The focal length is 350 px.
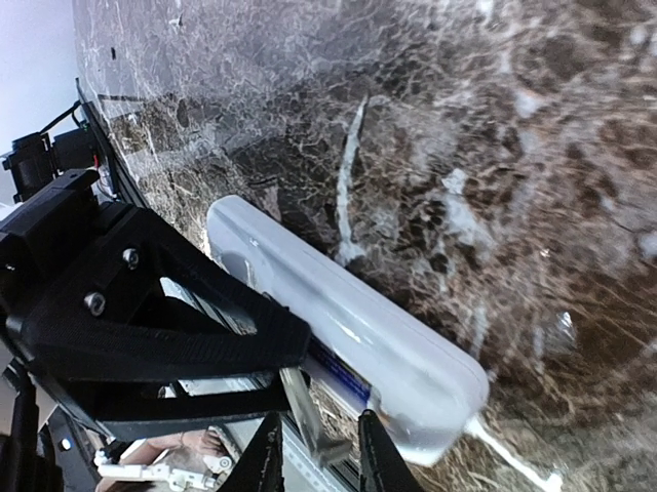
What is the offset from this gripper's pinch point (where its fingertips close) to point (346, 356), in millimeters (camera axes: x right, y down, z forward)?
(8, -19, 9)

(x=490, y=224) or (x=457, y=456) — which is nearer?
(x=490, y=224)

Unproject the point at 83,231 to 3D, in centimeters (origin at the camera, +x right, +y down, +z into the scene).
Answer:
(-8.2, -0.5, 10.4)

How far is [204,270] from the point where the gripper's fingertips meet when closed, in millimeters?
61

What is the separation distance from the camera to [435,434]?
0.270 ft

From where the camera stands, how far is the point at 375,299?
3.98 inches

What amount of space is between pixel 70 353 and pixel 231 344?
1.80 inches

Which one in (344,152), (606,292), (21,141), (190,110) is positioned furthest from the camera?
(21,141)

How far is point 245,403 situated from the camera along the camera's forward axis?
0.361 ft

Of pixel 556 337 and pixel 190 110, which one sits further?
pixel 190 110

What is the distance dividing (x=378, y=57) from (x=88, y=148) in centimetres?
47.9

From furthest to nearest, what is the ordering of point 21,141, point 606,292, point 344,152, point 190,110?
point 21,141 → point 190,110 → point 344,152 → point 606,292

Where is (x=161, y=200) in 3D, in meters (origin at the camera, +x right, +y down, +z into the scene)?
(-0.126, -0.037, 0.261)

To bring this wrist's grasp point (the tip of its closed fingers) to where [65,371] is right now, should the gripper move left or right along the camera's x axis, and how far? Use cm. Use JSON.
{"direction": "left", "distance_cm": 7.3}

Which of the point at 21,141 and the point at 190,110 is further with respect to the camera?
the point at 21,141

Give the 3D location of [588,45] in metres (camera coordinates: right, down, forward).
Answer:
(0.046, -0.035, 0.041)

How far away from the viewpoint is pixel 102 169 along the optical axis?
0.422m

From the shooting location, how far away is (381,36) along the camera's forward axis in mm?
72

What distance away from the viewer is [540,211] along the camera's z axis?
0.201 feet

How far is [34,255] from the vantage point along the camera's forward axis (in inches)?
3.17

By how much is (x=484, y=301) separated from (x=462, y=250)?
0.047ft

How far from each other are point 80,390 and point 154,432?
3.1 centimetres

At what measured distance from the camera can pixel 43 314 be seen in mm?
76

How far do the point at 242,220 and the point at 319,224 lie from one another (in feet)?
0.107

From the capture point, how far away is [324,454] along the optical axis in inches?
3.28

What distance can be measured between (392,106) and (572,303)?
6.1cm

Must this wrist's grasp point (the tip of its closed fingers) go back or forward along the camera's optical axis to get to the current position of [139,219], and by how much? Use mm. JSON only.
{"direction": "forward", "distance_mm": 22}
